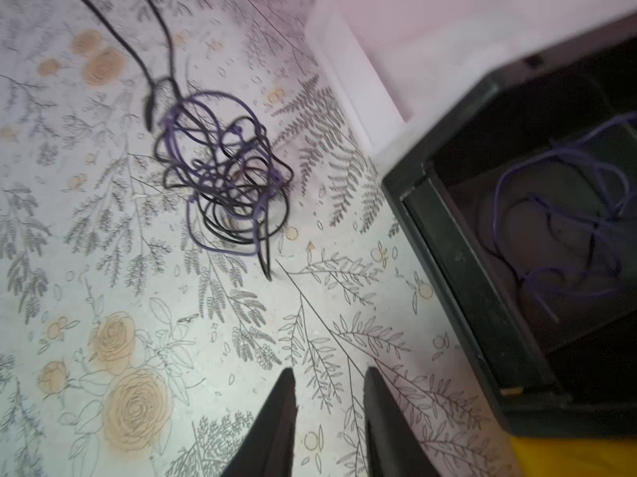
Estimate how far from the lens the spot at 202,225 is.
Approximately 7.3 inches
Which one's nearer, the spot at 279,189 or the spot at 276,425?
The spot at 276,425
Distance of the spot at 96,371 from the lens?
Approximately 6.5 inches
